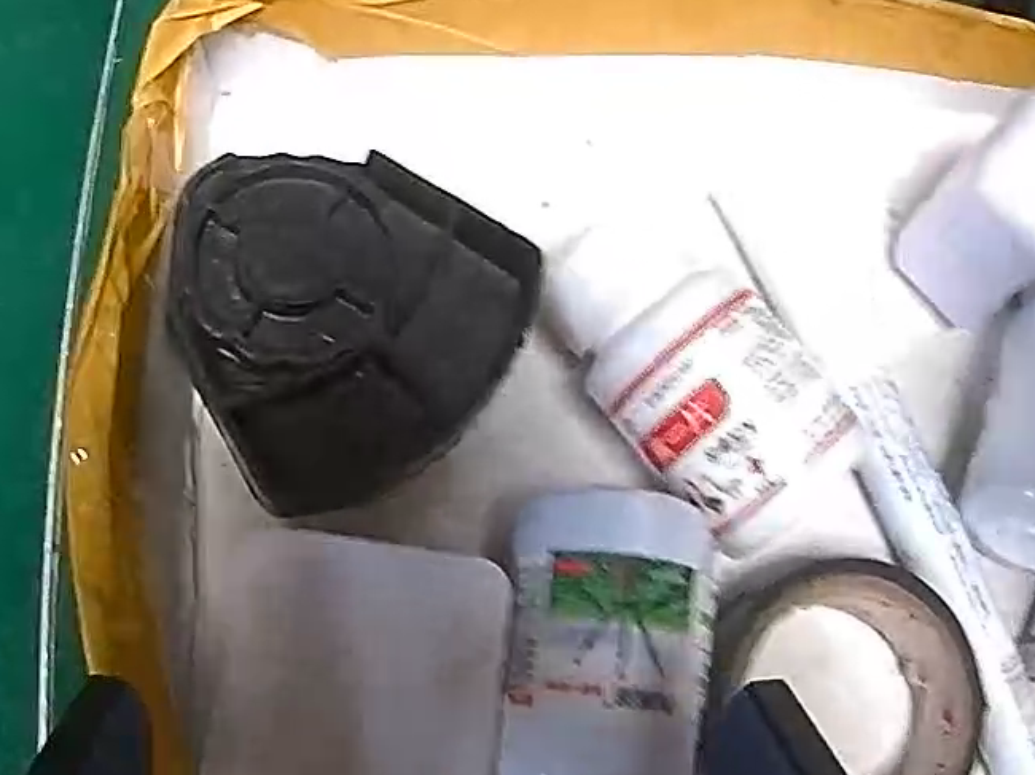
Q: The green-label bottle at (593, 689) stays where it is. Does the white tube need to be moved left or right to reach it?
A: Left.
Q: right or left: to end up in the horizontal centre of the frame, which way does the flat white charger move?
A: Right.
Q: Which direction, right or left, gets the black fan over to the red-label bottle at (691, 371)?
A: Right.
